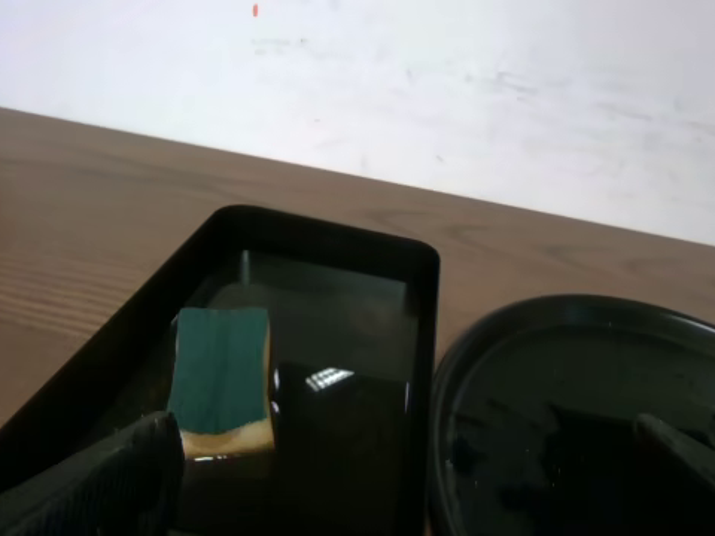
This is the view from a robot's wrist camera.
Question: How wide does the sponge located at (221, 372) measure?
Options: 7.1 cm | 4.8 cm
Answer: 4.8 cm

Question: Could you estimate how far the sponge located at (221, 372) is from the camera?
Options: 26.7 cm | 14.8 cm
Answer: 26.7 cm

